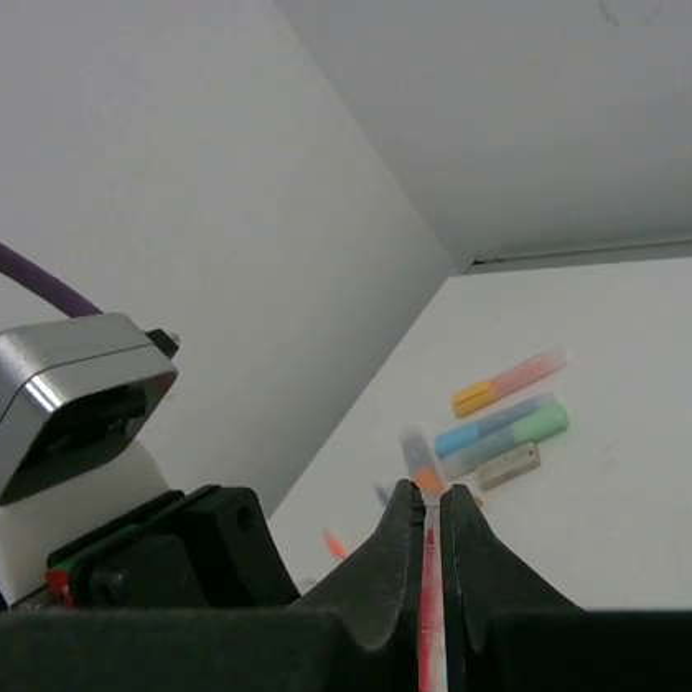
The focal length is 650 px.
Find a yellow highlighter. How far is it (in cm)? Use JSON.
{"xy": [485, 394], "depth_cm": 60.4}
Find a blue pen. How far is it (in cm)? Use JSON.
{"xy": [465, 435], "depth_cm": 57.3}
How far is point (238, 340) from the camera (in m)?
0.74
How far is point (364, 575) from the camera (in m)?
0.09
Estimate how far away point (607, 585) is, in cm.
41.6
